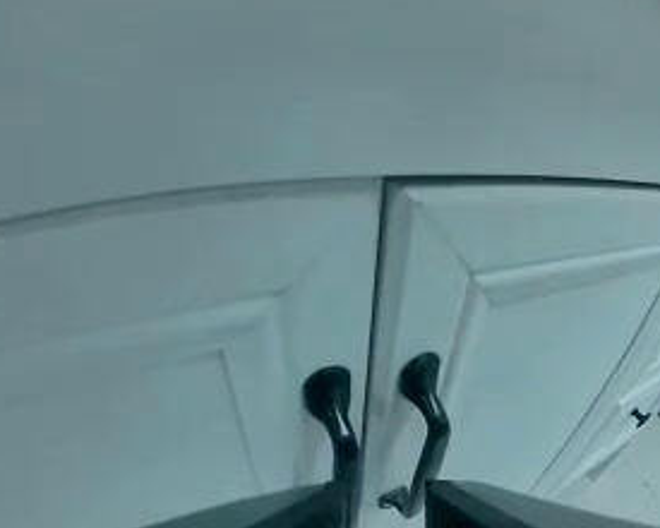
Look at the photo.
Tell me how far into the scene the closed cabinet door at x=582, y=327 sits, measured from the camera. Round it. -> 17 cm, roughly.
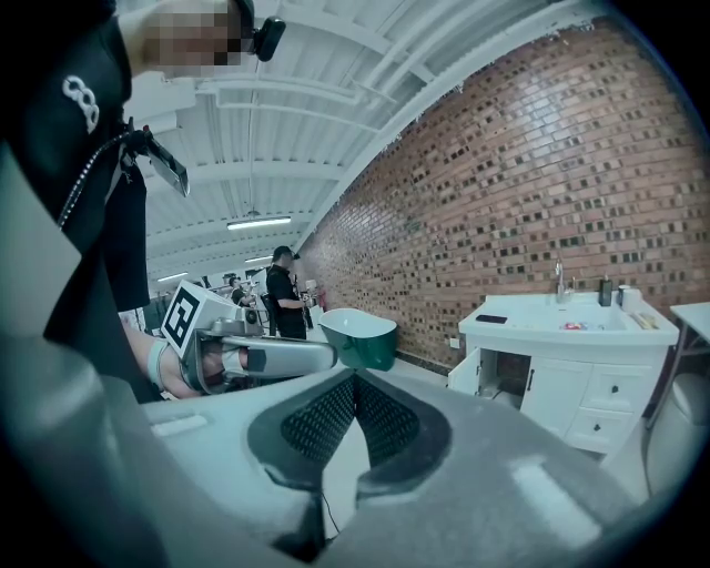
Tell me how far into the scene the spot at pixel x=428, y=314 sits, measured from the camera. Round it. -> 156 cm, roughly.
